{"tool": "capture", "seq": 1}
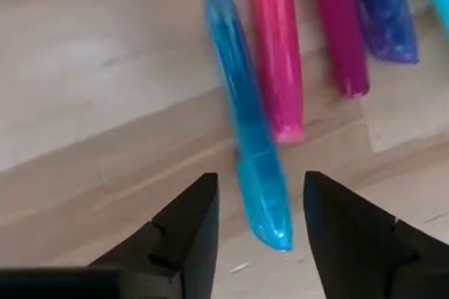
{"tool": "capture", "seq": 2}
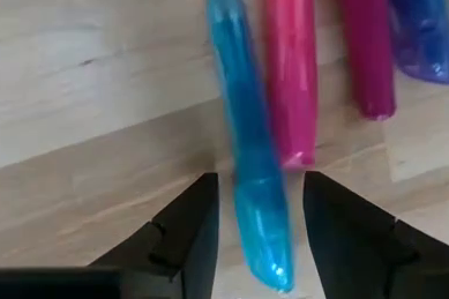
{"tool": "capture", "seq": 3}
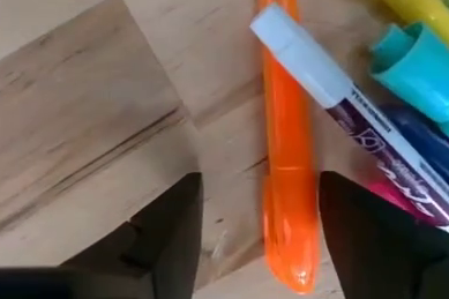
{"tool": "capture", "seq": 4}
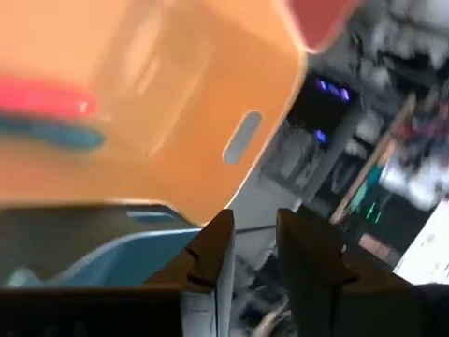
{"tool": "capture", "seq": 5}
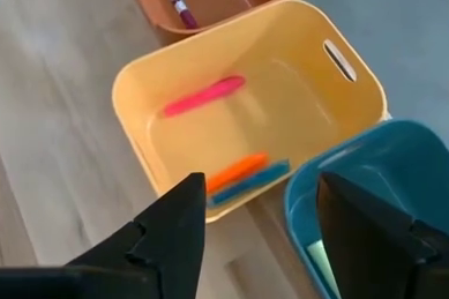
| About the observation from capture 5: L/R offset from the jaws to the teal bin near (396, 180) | Right 148 mm |
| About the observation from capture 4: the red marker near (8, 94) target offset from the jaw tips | Left 116 mm / up 39 mm / forward 52 mm |
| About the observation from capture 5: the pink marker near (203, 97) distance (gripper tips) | 271 mm |
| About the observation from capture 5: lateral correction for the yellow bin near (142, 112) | Left 91 mm |
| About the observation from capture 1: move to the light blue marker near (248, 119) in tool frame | Left 4 mm / up 14 mm / forward 19 mm |
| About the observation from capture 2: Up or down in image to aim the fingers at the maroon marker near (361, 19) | Up |
